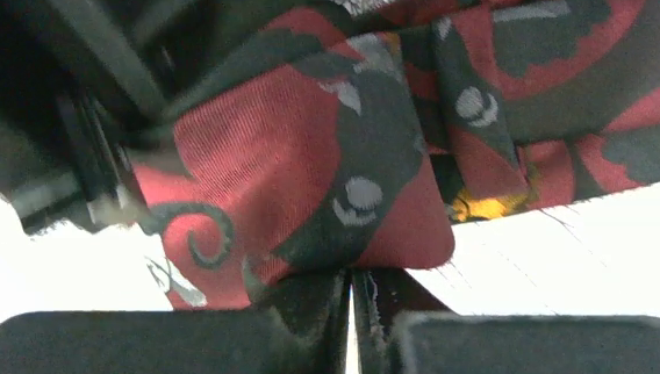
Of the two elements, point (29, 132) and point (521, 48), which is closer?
point (29, 132)

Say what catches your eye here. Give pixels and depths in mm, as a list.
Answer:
- necktie (299,162): 97 mm

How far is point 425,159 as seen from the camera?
0.106 meters

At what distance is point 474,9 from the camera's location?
0.369ft

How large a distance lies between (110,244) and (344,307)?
131 millimetres

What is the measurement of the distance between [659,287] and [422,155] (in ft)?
0.273

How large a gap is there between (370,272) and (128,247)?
0.121 meters

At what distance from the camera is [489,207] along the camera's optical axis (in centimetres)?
12.7

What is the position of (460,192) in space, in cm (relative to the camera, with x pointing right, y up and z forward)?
(3.3, -0.1, 12.4)

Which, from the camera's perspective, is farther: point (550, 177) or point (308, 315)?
point (550, 177)

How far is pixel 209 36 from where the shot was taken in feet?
0.314

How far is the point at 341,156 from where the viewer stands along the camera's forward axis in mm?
98

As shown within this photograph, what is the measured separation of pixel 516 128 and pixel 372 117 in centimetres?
3.8

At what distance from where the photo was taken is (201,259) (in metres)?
0.107

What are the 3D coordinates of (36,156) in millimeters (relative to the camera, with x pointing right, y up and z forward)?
(-41, 4, 72)

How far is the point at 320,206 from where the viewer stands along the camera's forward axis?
98 mm

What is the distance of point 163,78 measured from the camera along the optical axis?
3.52 inches

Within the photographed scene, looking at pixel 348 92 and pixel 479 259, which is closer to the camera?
pixel 348 92
